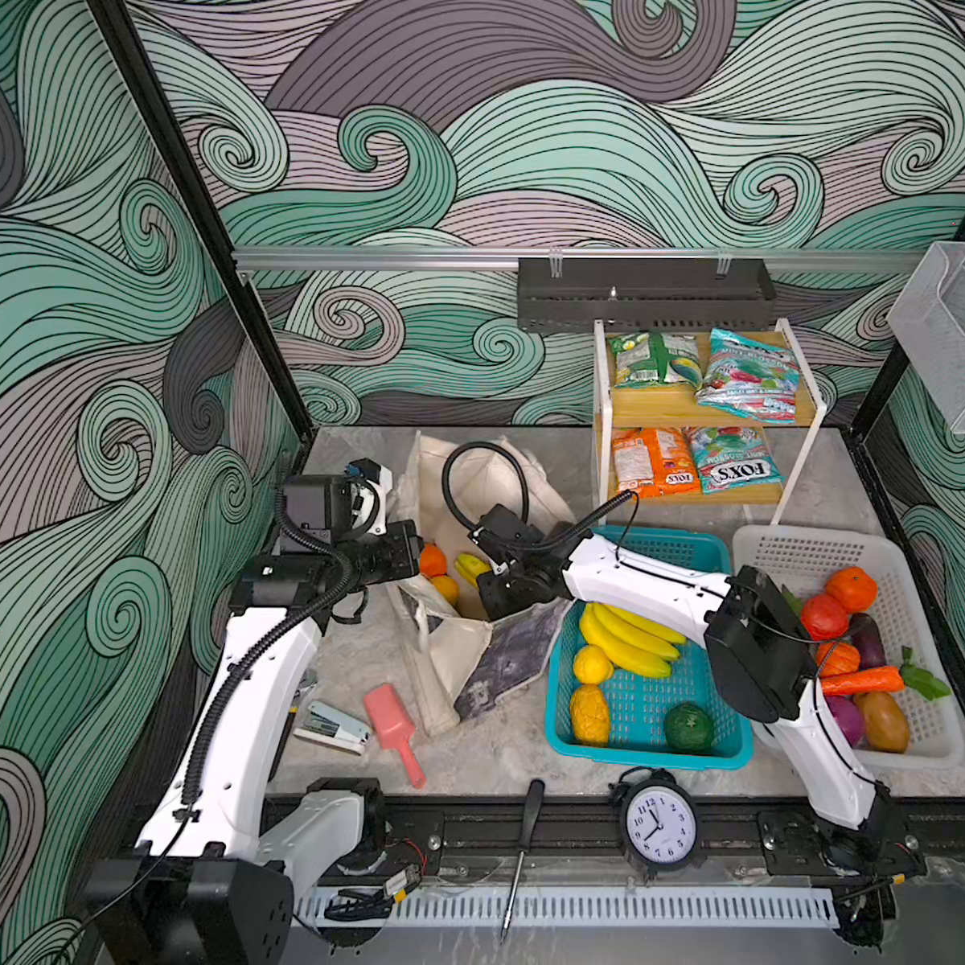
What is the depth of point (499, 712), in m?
0.861
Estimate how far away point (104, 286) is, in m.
0.727
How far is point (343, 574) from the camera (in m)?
0.532
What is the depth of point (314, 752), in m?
0.827
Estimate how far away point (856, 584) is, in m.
0.928
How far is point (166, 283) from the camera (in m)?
0.845
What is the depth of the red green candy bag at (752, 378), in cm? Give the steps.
Endpoints: (709, 368), (795, 387)
Real size ≈ 11.7 cm
Apparent size = sqrt((795 - 709)^2 + (387 - 368)^2) = 88 px
Focal length ≈ 580 px
Depth = focal length * real size / apparent size = 580 * 11.7 / 88 = 77.1 cm
